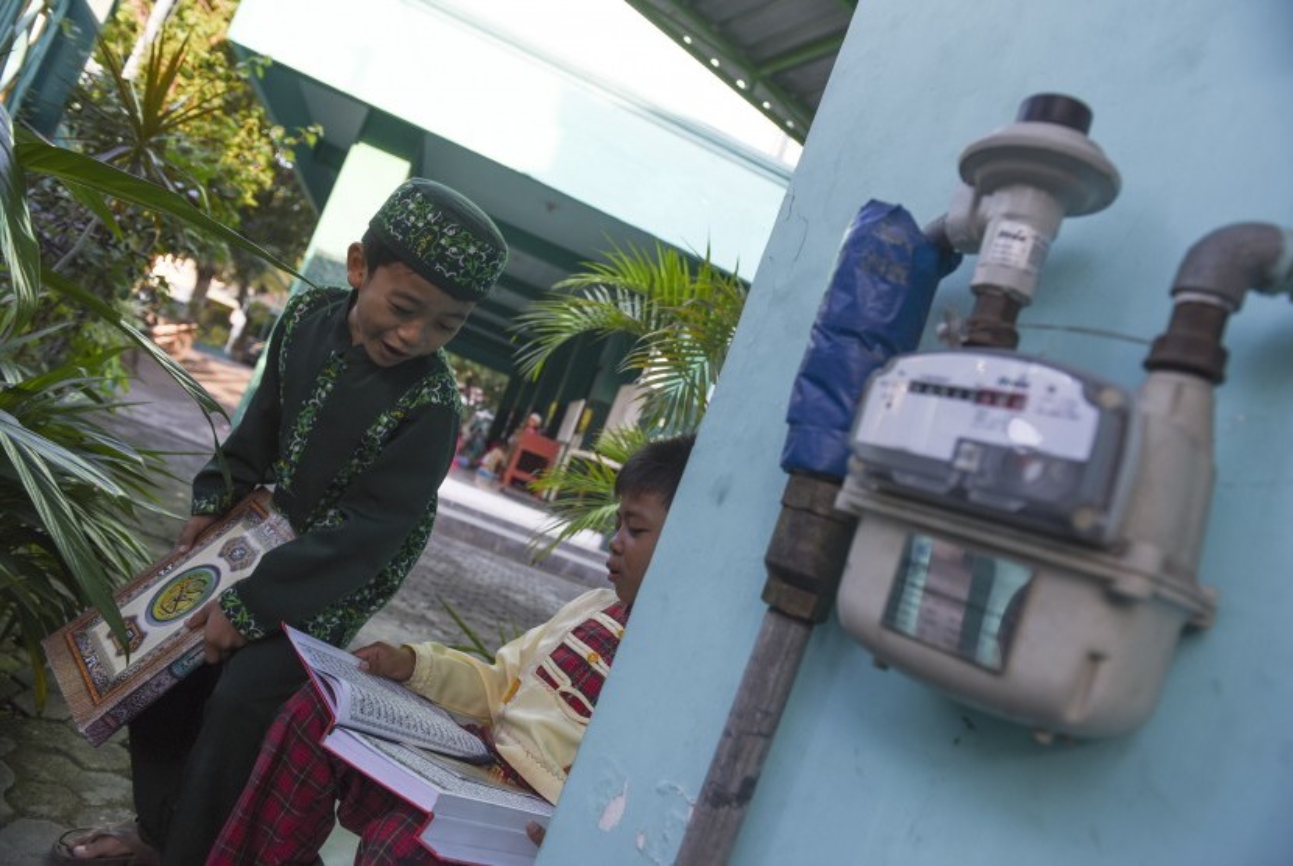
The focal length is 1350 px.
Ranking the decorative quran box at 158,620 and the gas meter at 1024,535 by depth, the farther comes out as the decorative quran box.
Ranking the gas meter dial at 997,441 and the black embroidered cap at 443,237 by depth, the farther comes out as the black embroidered cap.
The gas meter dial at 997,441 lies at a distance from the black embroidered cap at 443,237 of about 0.911 meters.
